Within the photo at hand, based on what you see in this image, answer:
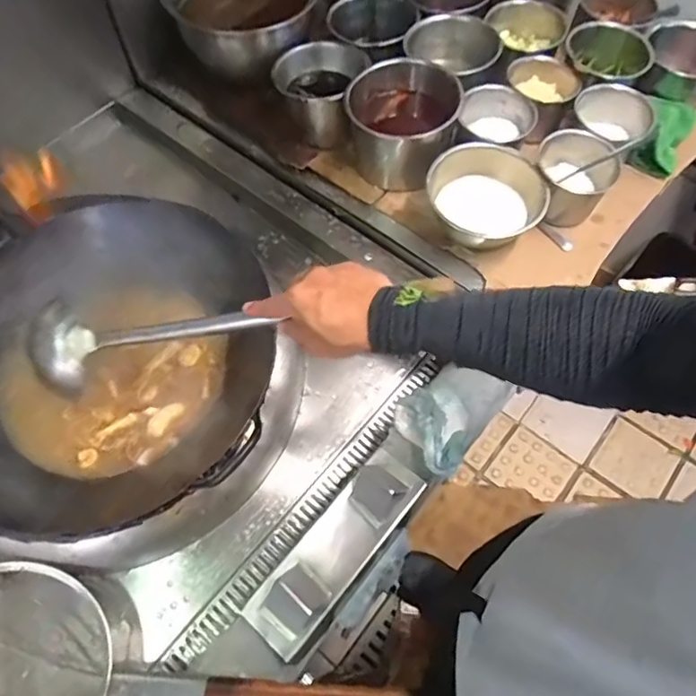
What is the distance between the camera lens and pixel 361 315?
1.558 ft

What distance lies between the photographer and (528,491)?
141.1cm

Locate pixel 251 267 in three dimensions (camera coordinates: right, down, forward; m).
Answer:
(-0.123, -0.103, 0.673)

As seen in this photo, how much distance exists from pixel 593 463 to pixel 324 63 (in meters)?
1.188

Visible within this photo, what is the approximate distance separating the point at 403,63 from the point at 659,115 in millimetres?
435

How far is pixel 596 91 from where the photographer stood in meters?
0.799

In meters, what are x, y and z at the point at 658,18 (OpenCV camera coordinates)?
(0.488, -0.518, 0.826)

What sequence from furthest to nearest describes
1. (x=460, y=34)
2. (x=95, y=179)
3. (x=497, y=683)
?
1. (x=95, y=179)
2. (x=460, y=34)
3. (x=497, y=683)

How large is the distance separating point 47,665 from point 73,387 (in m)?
0.322

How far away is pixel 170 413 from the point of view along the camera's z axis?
0.679 meters

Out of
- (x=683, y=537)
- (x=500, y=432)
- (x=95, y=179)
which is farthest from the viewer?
(x=500, y=432)

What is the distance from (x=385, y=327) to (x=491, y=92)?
53.6 cm

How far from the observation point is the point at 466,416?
0.682m

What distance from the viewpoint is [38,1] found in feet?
2.889

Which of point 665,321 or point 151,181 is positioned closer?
point 665,321

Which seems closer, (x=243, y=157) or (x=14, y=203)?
(x=14, y=203)

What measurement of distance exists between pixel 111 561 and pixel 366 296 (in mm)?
461

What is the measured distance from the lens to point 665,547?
10.55 inches

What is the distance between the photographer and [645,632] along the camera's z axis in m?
0.253

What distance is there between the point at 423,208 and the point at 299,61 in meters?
0.346

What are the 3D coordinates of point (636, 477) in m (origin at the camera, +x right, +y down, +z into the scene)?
(0.759, 0.341, 1.386)

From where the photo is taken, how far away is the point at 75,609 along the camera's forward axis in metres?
0.628

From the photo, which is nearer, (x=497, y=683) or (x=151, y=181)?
(x=497, y=683)
